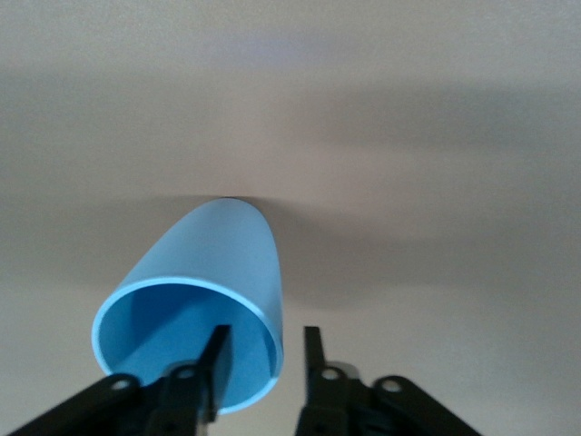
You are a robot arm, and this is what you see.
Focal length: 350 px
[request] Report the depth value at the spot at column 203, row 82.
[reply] 191 millimetres
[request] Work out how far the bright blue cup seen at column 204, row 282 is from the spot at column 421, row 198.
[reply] 152 millimetres
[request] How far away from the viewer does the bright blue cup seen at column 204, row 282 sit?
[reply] 117 millimetres
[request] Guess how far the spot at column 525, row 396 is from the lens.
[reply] 294 millimetres
